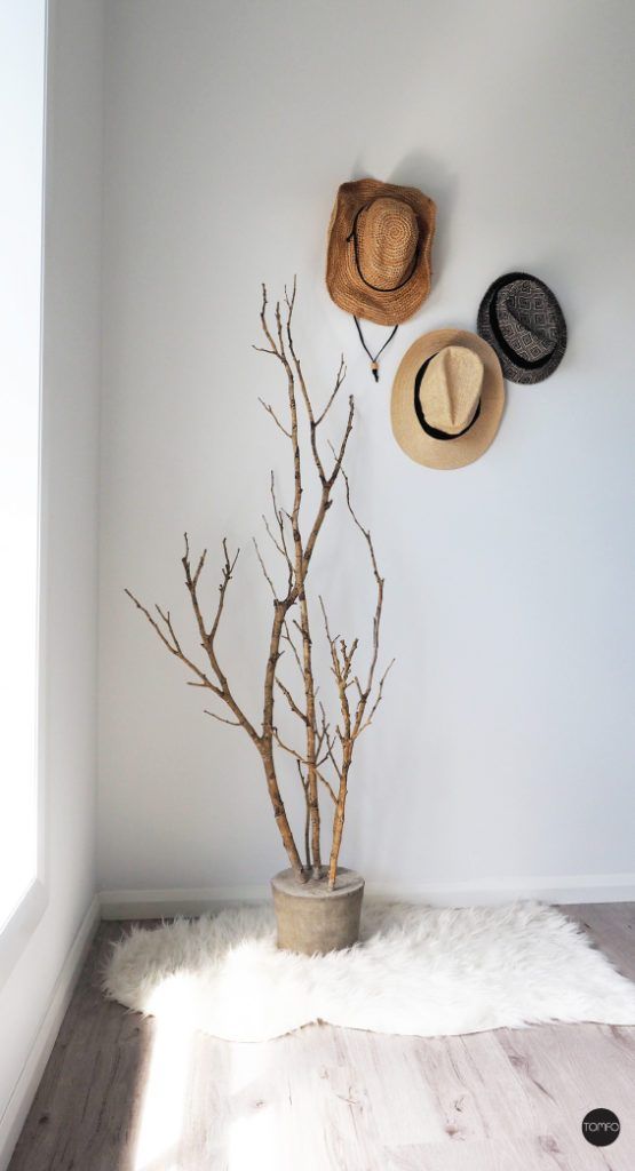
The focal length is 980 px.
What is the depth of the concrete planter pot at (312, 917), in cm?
231.6
